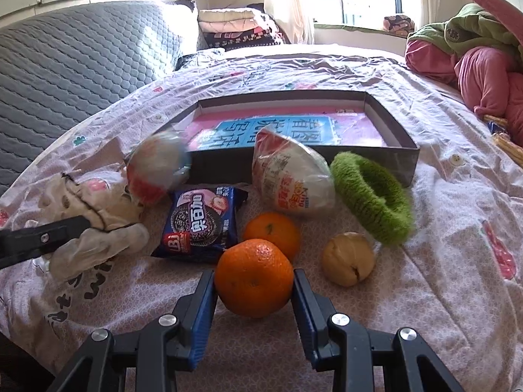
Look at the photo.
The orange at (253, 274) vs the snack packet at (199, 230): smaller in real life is the orange.
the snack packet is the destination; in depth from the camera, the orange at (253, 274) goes farther
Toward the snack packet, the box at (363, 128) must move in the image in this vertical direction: down.
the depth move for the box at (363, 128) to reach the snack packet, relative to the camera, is closer
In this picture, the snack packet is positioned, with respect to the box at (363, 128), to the left.
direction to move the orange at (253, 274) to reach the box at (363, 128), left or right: right
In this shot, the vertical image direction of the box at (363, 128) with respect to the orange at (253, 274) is up.
